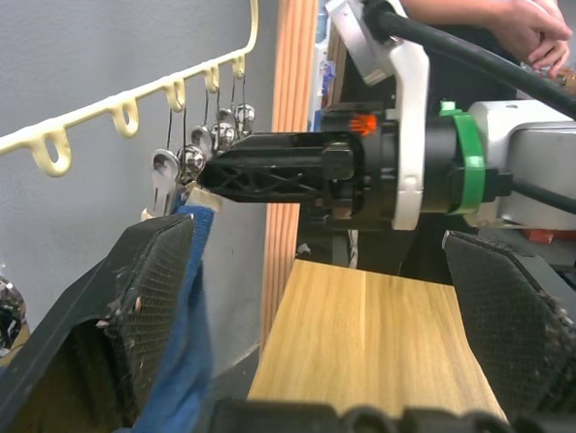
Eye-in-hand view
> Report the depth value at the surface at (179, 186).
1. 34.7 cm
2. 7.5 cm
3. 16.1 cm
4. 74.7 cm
3
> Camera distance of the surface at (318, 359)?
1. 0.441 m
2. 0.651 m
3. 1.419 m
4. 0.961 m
1
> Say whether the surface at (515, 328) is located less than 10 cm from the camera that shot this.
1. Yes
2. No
1
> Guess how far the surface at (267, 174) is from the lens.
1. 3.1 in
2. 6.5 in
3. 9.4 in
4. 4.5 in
2
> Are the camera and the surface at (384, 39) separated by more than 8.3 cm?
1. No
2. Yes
2
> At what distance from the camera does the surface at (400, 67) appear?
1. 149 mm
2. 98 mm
1
